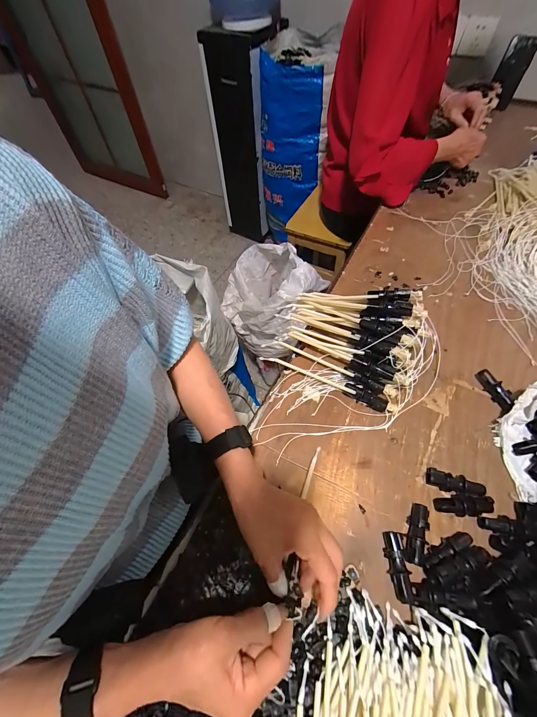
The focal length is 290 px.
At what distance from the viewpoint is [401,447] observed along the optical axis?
41.3cm

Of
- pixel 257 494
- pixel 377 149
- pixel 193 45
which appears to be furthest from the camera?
pixel 193 45

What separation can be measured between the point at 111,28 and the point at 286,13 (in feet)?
2.377

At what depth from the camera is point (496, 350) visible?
0.487 meters

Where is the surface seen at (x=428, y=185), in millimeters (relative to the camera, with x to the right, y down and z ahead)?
(420, -454, 750)

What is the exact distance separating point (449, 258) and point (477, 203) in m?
0.214

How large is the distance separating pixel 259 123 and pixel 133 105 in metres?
0.739

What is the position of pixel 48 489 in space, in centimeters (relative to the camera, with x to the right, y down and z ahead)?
(-13.7, 8.1, 17.8)

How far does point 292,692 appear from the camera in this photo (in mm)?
285

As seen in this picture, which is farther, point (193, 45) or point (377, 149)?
point (193, 45)

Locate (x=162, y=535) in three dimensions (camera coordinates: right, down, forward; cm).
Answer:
(-12.7, 21.0, 34.0)

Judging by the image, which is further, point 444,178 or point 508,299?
point 444,178

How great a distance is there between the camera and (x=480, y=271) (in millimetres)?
574

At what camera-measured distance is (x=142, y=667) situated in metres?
0.225

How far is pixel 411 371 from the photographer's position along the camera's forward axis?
1.442 feet

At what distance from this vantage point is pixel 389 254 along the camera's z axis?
620 millimetres

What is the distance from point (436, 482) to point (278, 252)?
69.2cm

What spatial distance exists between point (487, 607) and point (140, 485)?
38.6 centimetres

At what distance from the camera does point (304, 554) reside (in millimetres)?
258

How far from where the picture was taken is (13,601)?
176 mm

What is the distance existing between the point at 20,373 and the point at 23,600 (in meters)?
0.147

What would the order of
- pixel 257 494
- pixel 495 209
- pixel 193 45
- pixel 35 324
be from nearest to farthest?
pixel 35 324 < pixel 257 494 < pixel 495 209 < pixel 193 45

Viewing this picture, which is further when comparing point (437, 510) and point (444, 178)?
point (444, 178)
